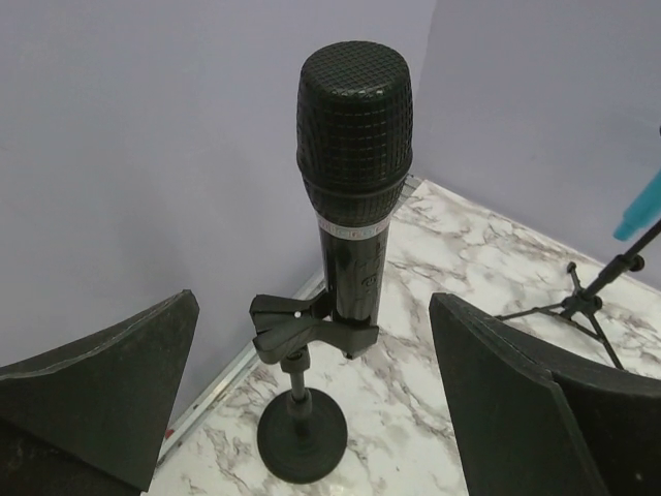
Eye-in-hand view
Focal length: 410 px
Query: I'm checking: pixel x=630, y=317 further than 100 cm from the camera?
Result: no
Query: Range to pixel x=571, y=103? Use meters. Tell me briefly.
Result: Seen from the camera, pixel x=571, y=103 lies at a depth of 0.555 m.
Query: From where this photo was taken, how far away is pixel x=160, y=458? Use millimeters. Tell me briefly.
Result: Pixel x=160, y=458 has a depth from the camera of 474 mm.
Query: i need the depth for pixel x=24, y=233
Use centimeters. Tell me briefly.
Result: The estimated depth of pixel x=24, y=233 from the camera is 25.0 cm.
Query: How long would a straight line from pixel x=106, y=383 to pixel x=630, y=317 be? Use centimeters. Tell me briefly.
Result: Pixel x=106, y=383 and pixel x=630, y=317 are 73.0 cm apart.
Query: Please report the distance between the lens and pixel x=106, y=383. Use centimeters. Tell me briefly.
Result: The estimated depth of pixel x=106, y=383 from the camera is 8.9 cm.
